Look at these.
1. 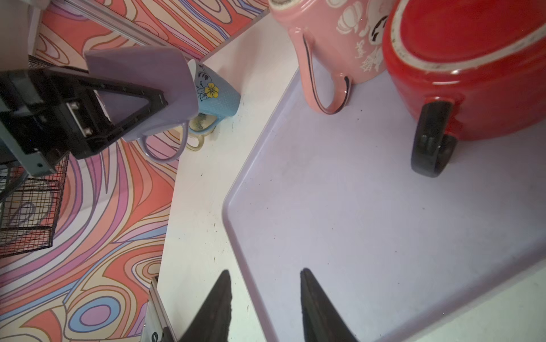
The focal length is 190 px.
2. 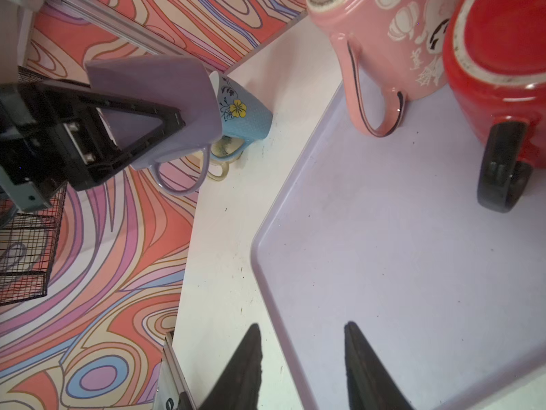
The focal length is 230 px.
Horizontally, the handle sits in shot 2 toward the right.
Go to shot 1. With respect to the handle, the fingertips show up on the left side of the frame.
